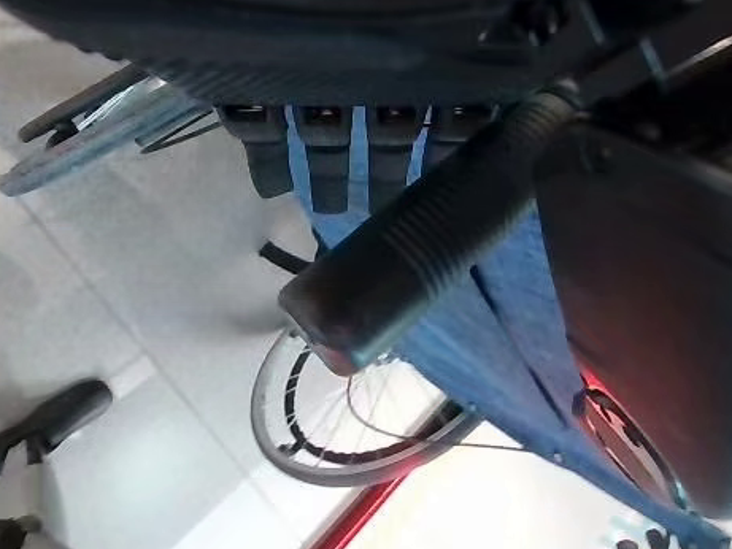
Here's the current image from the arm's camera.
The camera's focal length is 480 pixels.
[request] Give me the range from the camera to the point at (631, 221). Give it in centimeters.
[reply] 6.0 cm
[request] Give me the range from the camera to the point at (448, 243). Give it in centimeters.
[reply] 9.9 cm
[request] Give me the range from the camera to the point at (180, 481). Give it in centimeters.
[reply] 85.0 cm
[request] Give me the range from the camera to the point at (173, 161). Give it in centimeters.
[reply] 72.8 cm
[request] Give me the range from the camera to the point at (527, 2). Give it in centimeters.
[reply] 5.2 cm
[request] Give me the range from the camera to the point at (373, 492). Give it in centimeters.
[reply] 114.8 cm
